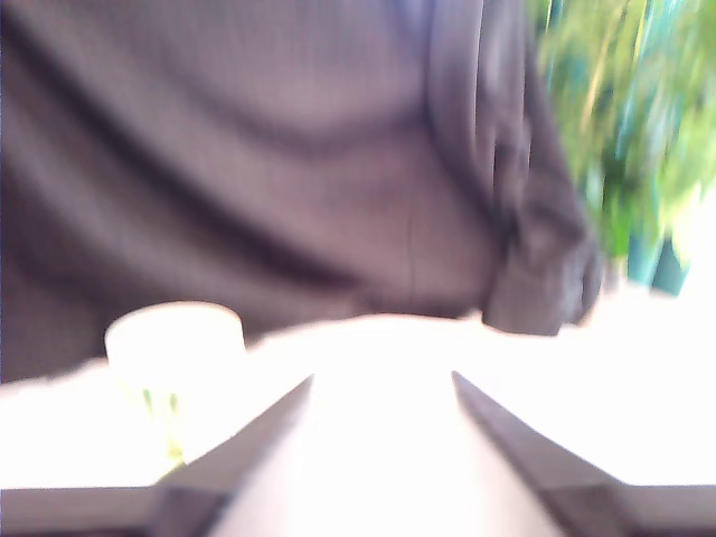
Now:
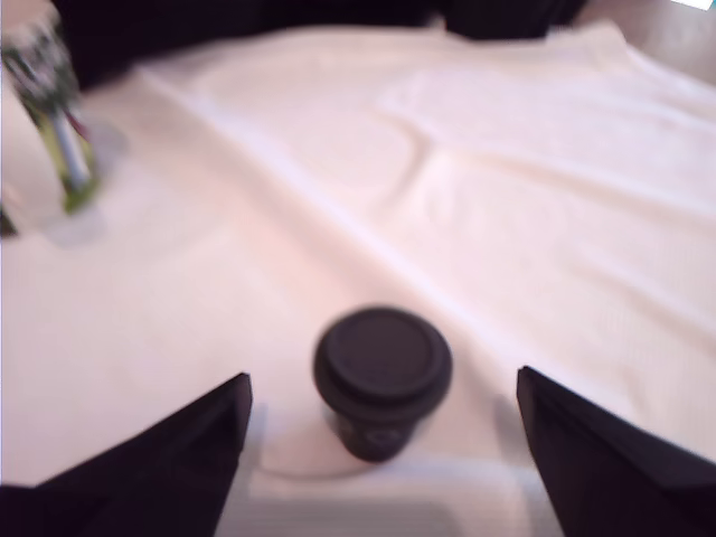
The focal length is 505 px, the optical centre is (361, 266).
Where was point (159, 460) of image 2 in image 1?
on the gripper
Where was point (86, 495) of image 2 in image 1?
on the gripper
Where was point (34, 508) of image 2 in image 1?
on the gripper
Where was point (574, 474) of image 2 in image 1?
on the gripper
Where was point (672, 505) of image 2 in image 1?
on the gripper
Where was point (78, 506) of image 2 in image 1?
on the gripper
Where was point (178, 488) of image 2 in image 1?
on the gripper
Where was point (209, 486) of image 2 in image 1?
on the gripper
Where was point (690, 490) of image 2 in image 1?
on the gripper
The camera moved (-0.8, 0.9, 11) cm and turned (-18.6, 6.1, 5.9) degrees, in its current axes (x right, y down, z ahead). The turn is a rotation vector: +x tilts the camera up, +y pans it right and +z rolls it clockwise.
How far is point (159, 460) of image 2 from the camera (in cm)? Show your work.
Match in image 1: it moves with the camera, so can't triangulate
Estimated depth: about 8.9 cm
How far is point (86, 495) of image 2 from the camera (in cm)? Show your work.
Match in image 1: it moves with the camera, so can't triangulate
Estimated depth: about 7.2 cm
